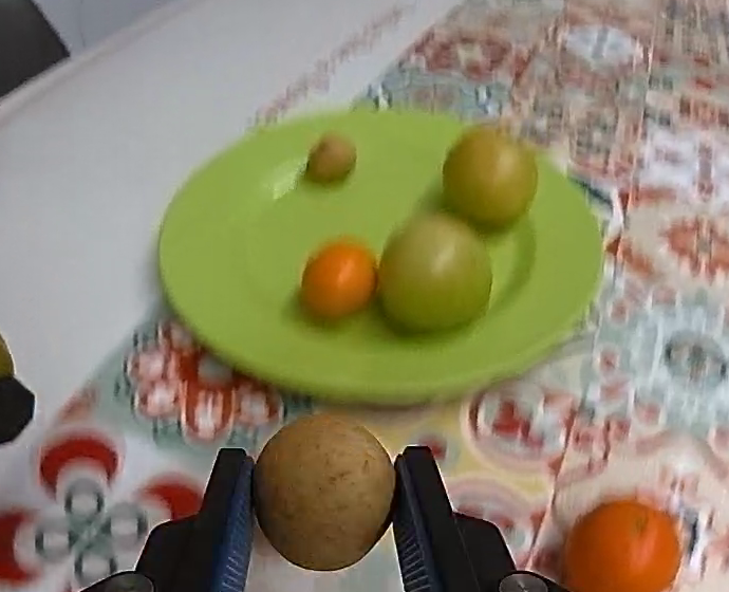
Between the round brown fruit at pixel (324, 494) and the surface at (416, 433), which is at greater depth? The surface at (416, 433).
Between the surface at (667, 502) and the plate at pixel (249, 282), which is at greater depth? The plate at pixel (249, 282).
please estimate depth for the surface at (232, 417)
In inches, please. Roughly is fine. 10 in.
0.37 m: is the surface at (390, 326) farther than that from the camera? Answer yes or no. No.
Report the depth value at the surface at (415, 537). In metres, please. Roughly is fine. 0.09 m.
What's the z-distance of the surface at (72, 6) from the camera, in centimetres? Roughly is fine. 104 cm.
